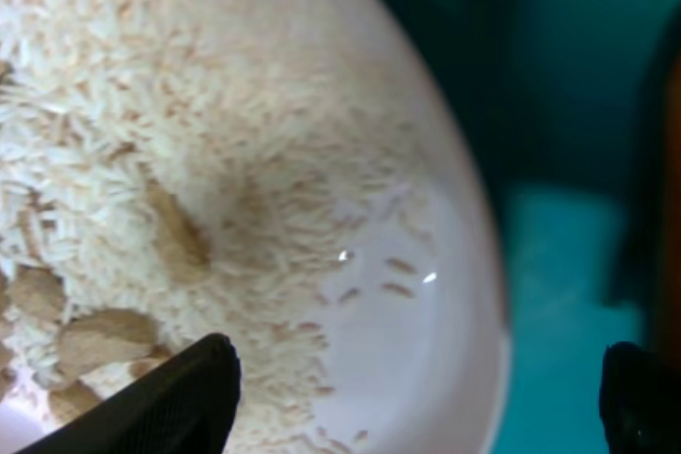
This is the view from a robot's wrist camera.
Estimate how much forward motion is left before the fingertips come level with the white plate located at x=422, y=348. I need it in meters. Roughly is fine. Tell me briefly. 0.02 meters from the fingertips.
